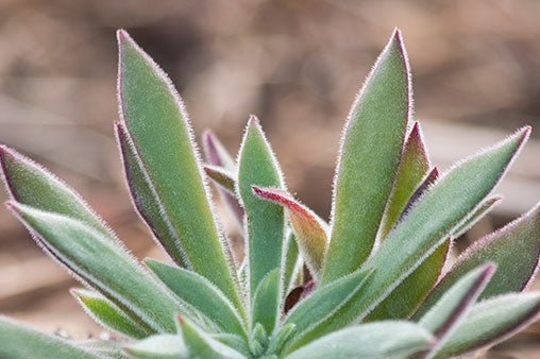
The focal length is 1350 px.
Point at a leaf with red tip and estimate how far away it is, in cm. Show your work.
Pixel: (173, 161)
Opposite edges: (120, 32), (237, 306)
Size in pixels = sqrt((237 - 120)^2 + (306 - 32)^2) = 298 px
True size: about 6.3 cm
Depth = focal length * true size / size in pixels = 1350 * 6.3 / 298 = 28.5 cm
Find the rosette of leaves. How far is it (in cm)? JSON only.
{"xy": [267, 311], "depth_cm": 26.9}
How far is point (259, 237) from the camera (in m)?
0.28
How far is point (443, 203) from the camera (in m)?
0.27
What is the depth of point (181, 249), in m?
0.29
